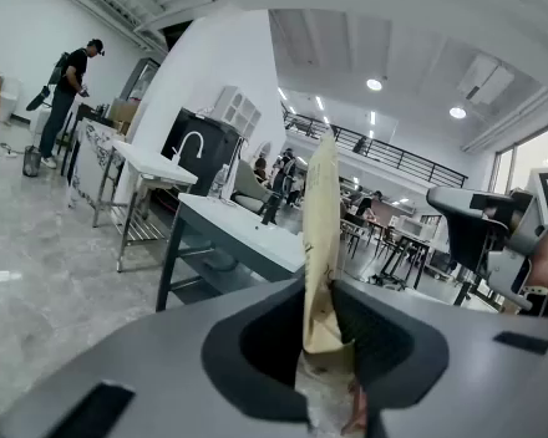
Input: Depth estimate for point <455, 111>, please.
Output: 327.8 cm
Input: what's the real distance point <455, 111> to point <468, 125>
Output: 127.4 cm
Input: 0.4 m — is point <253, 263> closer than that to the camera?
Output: no
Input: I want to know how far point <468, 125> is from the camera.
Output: 363.2 cm
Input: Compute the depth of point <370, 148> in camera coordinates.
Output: 569.9 cm
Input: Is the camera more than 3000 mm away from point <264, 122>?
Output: yes
